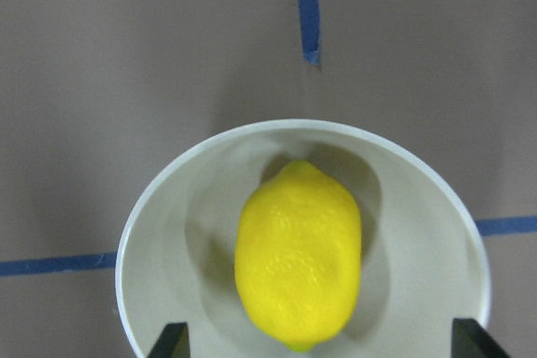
1. need to line up on the lemon, how much each way
Slide 0.3 inches left and 0.9 inches up.
2. Along the viewing direction, how far away is the lemon?
7.1 inches or so.
